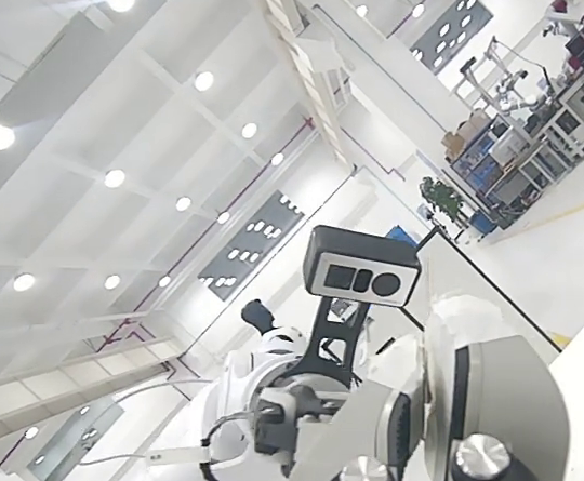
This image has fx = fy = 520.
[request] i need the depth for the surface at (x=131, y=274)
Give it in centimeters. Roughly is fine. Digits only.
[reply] 611
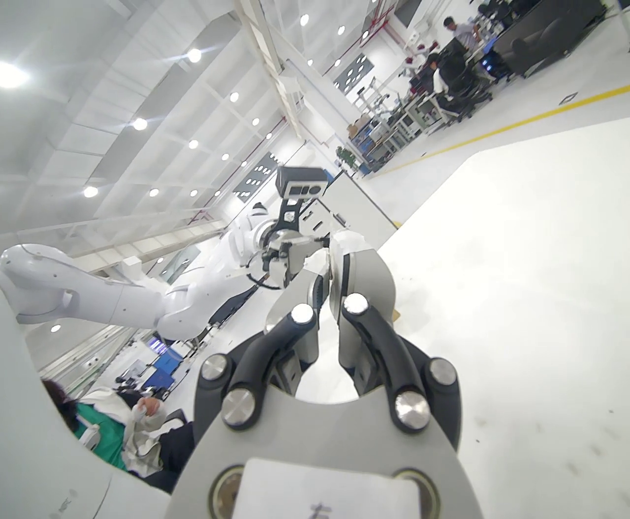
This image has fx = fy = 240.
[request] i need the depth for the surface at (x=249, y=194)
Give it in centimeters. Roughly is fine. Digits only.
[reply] 594
